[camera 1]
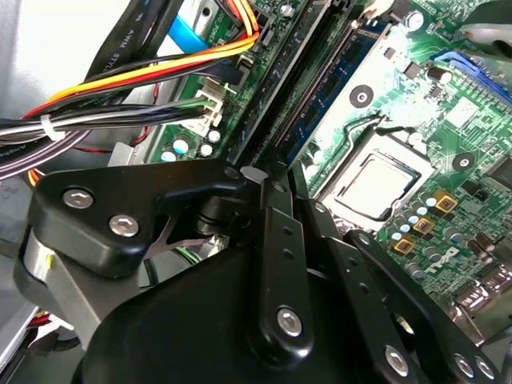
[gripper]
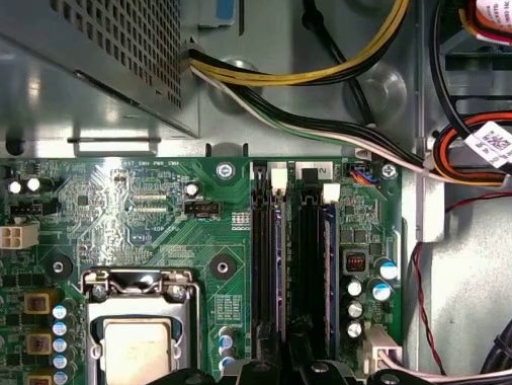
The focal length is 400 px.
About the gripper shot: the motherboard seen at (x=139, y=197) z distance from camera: 181 mm
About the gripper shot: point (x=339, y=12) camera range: 185 mm
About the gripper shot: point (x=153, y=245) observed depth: 181 mm
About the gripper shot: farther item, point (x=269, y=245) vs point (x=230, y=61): Point (x=230, y=61)
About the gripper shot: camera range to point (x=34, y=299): 176 mm
